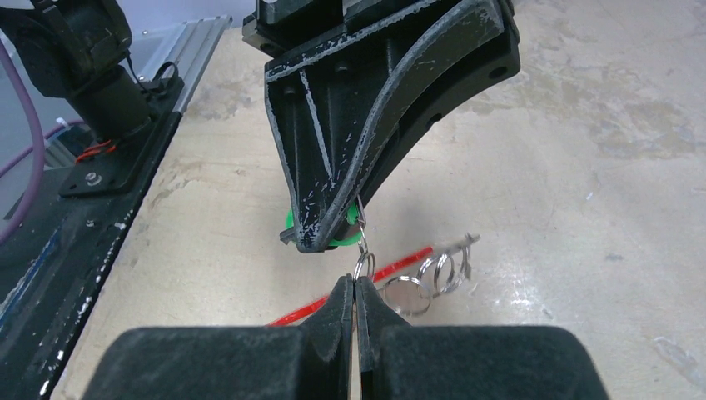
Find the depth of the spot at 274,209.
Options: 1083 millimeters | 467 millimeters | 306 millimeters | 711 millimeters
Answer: 306 millimeters
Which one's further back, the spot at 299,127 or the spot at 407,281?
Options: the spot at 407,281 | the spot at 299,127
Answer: the spot at 407,281
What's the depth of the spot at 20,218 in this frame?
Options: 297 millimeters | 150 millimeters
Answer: 297 millimeters
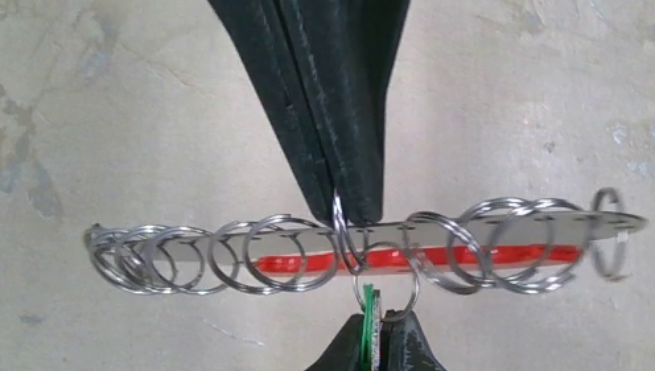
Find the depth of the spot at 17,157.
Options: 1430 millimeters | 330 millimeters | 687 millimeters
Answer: 330 millimeters
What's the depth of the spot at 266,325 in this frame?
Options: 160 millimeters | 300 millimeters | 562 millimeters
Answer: 300 millimeters
